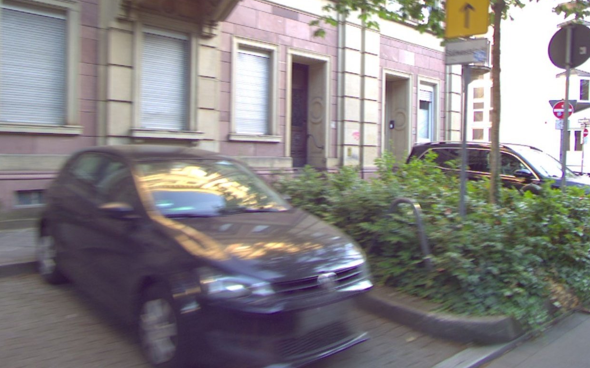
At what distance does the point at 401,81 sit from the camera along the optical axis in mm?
14614

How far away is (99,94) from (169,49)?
1.65 meters

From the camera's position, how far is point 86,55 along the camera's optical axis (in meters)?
7.77

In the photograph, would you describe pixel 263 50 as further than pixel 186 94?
Yes

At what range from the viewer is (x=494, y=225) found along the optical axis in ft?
18.0

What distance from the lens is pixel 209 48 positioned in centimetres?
924

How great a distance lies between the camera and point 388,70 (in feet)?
44.5

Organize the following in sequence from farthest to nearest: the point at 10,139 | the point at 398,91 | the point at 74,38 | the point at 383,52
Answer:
1. the point at 398,91
2. the point at 383,52
3. the point at 74,38
4. the point at 10,139

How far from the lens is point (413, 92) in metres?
14.4

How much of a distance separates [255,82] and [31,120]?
4730mm

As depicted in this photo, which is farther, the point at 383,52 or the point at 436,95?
the point at 436,95

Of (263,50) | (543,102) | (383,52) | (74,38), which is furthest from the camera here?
(543,102)

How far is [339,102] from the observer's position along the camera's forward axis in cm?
1214

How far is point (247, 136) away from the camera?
10.1m

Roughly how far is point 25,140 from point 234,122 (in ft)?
13.4

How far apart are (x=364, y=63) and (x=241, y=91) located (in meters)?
4.03

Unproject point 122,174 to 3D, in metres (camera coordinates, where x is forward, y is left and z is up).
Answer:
(3.86, 1.43, 0.07)

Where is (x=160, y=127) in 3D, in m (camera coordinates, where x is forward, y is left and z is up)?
(8.76, 2.54, 1.03)

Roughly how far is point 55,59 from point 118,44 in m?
1.05

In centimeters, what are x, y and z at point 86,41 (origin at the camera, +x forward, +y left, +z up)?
(775, 355, 234)

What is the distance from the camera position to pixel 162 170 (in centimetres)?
385

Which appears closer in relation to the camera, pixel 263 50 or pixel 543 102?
pixel 263 50

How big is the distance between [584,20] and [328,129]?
20.9ft
